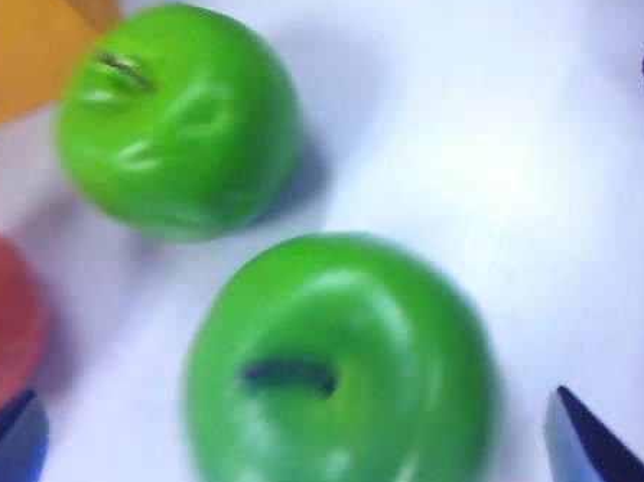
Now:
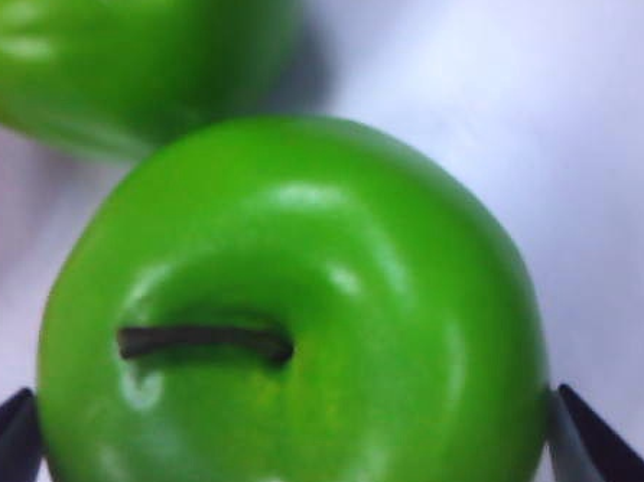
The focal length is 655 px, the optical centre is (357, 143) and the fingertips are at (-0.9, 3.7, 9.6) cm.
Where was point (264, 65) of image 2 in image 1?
[283, 163]
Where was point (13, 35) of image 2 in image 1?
[132, 160]
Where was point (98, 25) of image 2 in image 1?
[184, 147]
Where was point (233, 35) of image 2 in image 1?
[263, 144]
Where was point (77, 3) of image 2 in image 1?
[170, 136]
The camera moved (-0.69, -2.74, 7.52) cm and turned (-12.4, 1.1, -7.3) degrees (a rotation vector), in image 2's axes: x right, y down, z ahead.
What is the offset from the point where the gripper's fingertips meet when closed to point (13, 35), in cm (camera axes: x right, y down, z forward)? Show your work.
Match in image 1: (132, 160)
Lens distortion: small
Corrected for the turn = (132, 160) rotated by (12.4, -1.1, 7.3) degrees = (121, -14)
Disparity in x = 121 − 13 = 108 px
Pixels from centre = 121 − 357 = -236 px
Depth = (focal length × move right − pixels from centre × move ahead) ÷ disparity = (655 × (-0.69) − (-236) × 7.52) ÷ 108 = (-451.95 − (-1774.72)) ÷ 108 = 1322.77 ÷ 108 = 12.2 cm
Right of the camera = (x − centre x) × depth ÷ focal length = (13 − 357) × 12.2 ÷ 655 = -6.4 cm
Down from the camera = (y − centre y) × depth ÷ focal length = (35 − 143) × 12.2 ÷ 655 = -2.0 cm
Offset = (right, down, depth) − fingertips = (-6.4, -2.0, 12.2) − (-0.9, 3.7, 9.6) = (-5.5, -5.7, 2.6) cm
Between the fingers? no
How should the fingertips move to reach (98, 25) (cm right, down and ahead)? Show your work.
Match in image 1: (184, 147)
Lens distortion: small
Corrected for the turn = (184, 147) rotated by (12.4, -1.1, 7.3) degrees = (176, -21)
Disparity in x = 176 − 98 = 78 px
Pixels from centre = 176 − 357 = -181 px
Depth = (focal length × move right − pixels from centre × move ahead) ÷ disparity = (655 × (-0.69) − (-181) × 7.52) ÷ 78 = (-451.95 − (-1361.12)) ÷ 78 = 909.17 ÷ 78 = 11.7 cm
Right of the camera = (x − centre x) × depth ÷ focal length = (98 − 357) × 11.7 ÷ 655 = -4.6 cm
Down from the camera = (y − centre y) × depth ÷ focal length = (25 − 143) × 11.7 ÷ 655 = -2.1 cm
Offset = (right, down, depth) − fingertips = (-4.6, -2.1, 11.7) − (-0.9, 3.7, 9.6) = (-3.7, -5.8, 2.1) cm
Between the fingers? no
